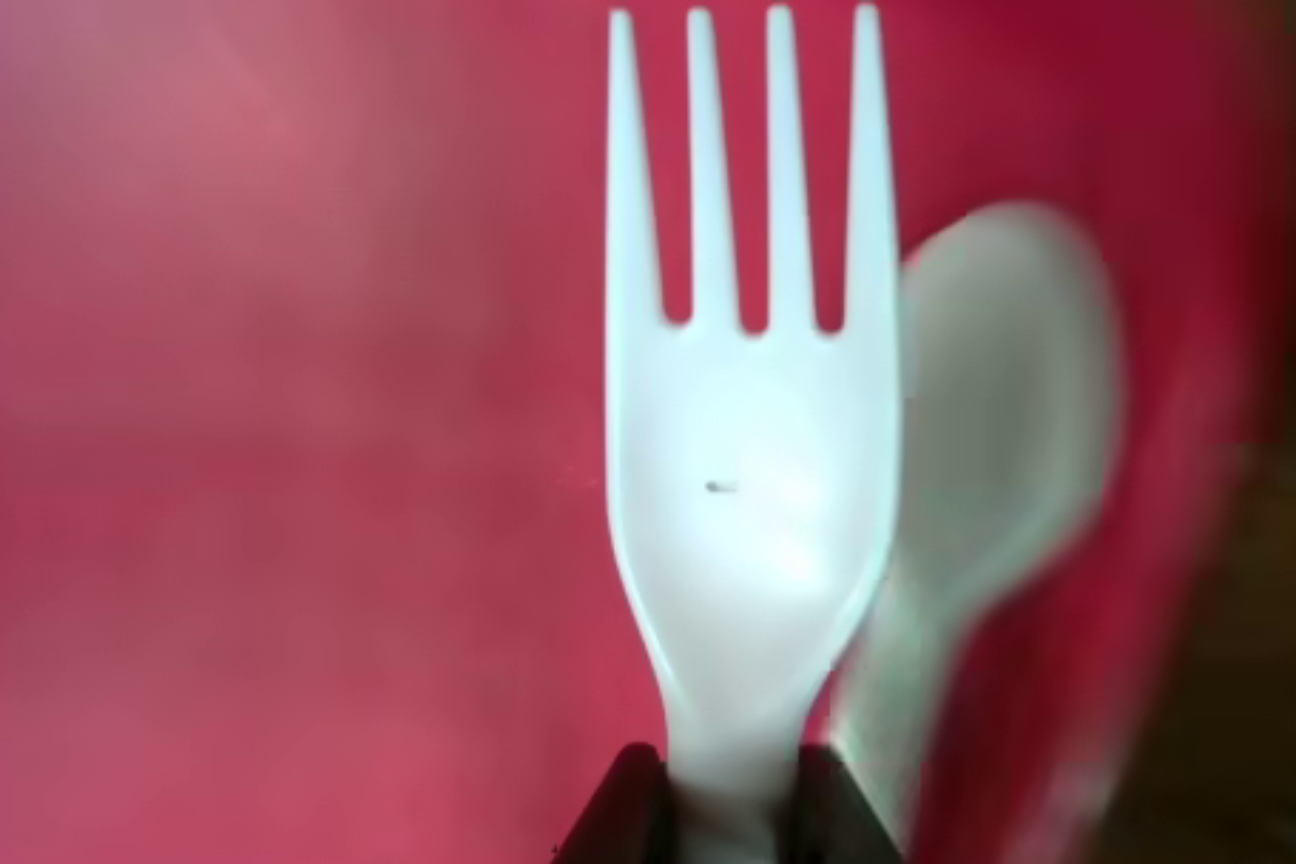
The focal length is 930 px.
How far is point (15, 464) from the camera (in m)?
0.14
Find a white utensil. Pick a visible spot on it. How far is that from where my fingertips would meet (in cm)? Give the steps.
Where the fingertips would meet: pixel (728, 791), depth ≈ 9.5 cm
White utensil: pixel (754, 416), depth ≈ 8.7 cm
Ahead = object depth − fingertip depth = 8.7 − 9.5 = -0.8 cm
Right of the fingertips ≈ 0.3 cm
Down from the fingertips ≈ -3.8 cm
Total distance = √(ahead² + right² + down²) = √((-0.8)² + 0.3² + (-3.8)²) = 3.9 cm
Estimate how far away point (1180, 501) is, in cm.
12.9
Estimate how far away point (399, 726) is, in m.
0.15
